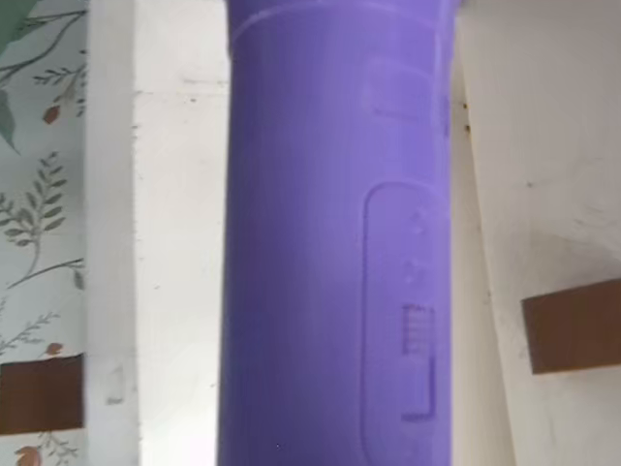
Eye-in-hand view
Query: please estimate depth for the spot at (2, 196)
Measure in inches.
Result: about 12.8 inches
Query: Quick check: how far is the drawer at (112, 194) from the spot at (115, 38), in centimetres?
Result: about 4.8 centimetres
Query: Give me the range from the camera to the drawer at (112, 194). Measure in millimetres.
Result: about 194 millimetres
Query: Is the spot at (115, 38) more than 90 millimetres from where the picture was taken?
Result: yes
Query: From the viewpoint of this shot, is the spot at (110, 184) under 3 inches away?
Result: no
